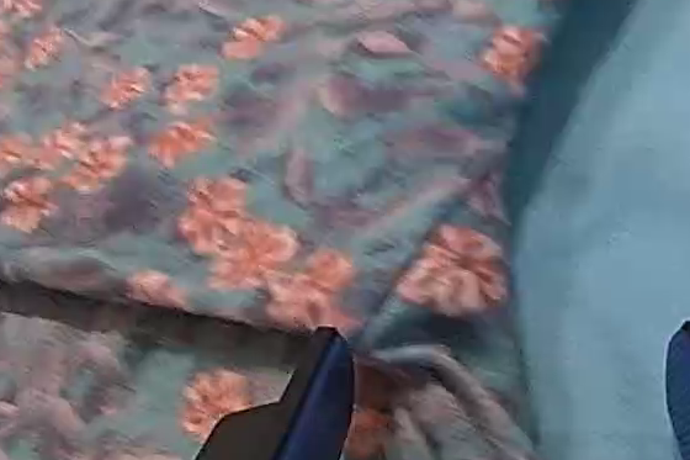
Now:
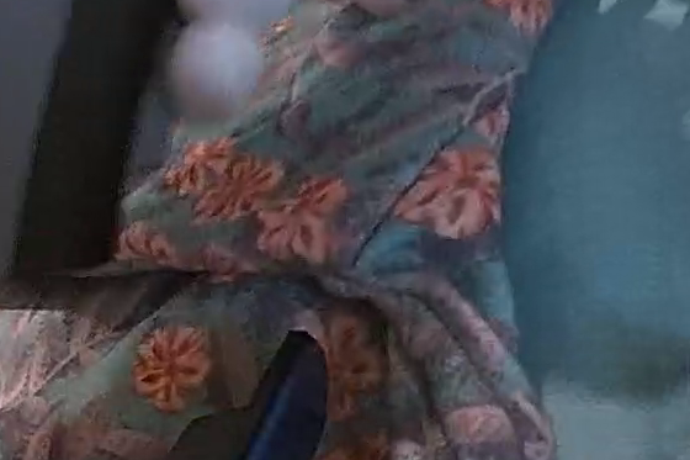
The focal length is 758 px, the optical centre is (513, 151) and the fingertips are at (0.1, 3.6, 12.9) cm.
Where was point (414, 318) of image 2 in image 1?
[421, 386]
